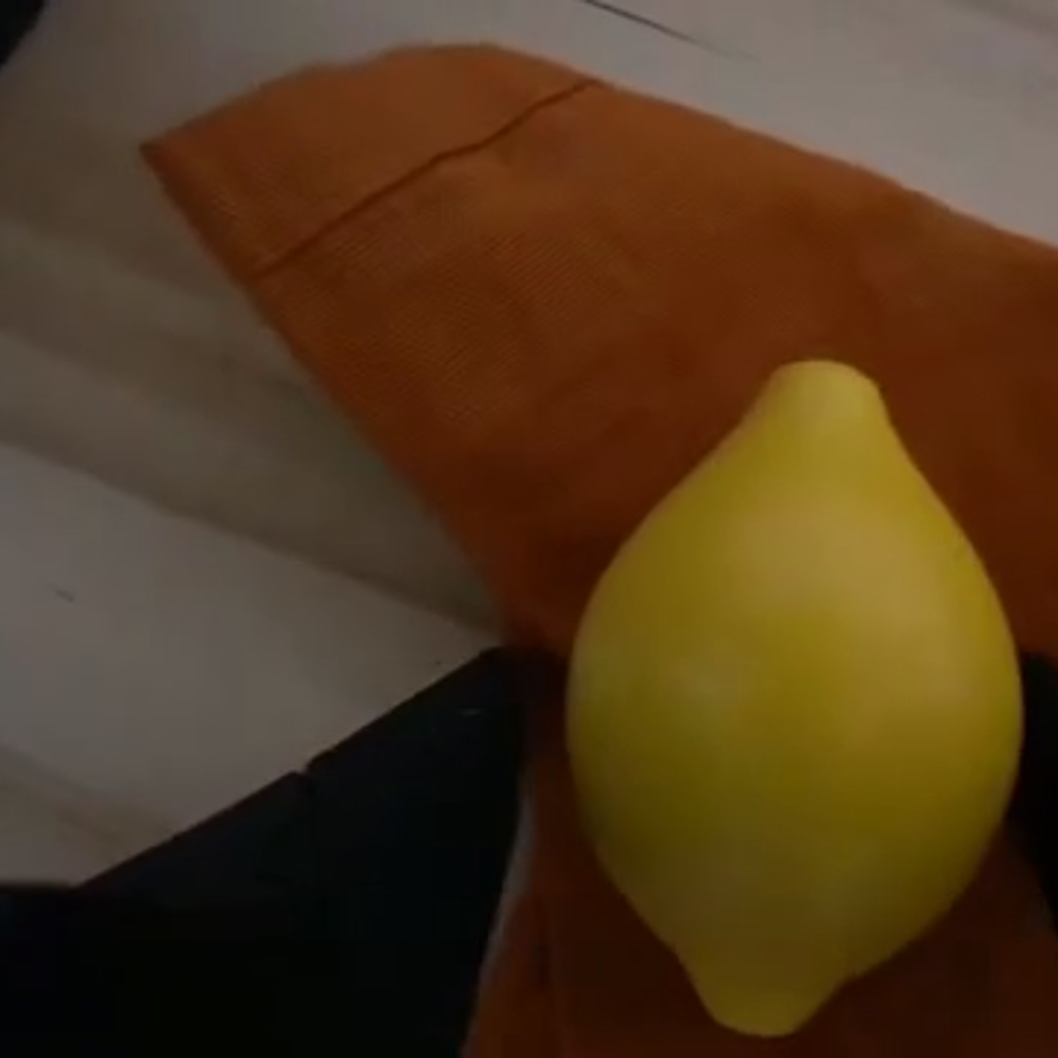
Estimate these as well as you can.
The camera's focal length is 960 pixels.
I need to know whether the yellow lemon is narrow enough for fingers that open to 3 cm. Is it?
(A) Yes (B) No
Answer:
(B) No
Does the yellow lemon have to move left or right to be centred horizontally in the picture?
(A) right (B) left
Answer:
(B) left
